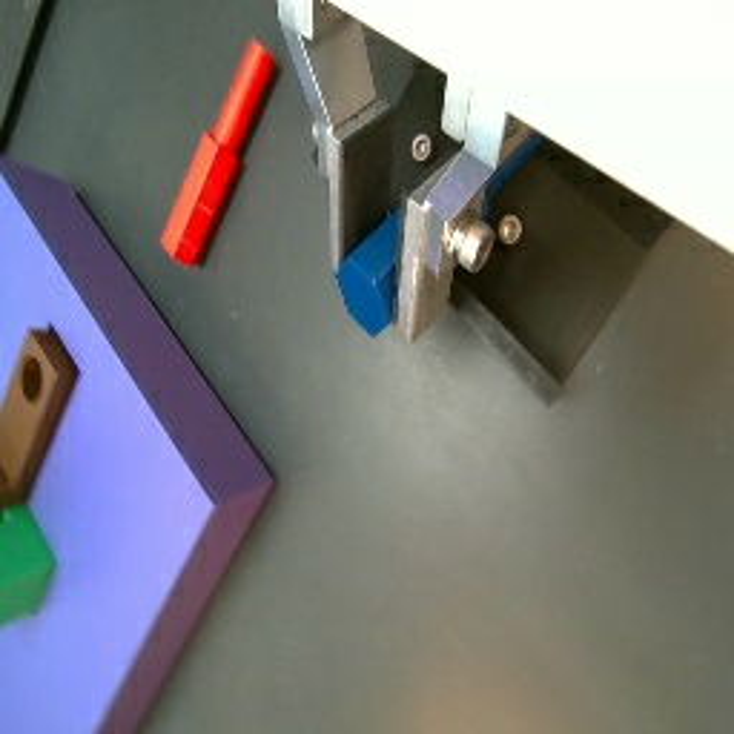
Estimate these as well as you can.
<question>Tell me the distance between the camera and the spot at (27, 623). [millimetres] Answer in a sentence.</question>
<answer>The spot at (27, 623) has a depth from the camera of 258 mm.</answer>
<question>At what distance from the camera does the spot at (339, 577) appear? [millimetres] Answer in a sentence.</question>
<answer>Judging by eye, the spot at (339, 577) is 237 mm from the camera.</answer>
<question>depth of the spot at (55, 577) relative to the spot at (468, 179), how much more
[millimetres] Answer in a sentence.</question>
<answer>Compared with the spot at (468, 179), the spot at (55, 577) is farther from the lens by 139 mm.</answer>
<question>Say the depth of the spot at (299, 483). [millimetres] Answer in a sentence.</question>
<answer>Along the camera's viewing axis, the spot at (299, 483) is 247 mm out.</answer>
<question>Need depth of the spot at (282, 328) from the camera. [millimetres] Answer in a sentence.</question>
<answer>The picture puts the spot at (282, 328) at a depth of 251 mm.</answer>
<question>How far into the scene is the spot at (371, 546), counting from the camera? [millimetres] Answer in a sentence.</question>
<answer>From where the picture was taken, the spot at (371, 546) is about 230 mm away.</answer>
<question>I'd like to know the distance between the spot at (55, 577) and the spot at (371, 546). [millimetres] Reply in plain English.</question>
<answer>Straight-line distance, the spot at (55, 577) to the spot at (371, 546): 177 mm.</answer>
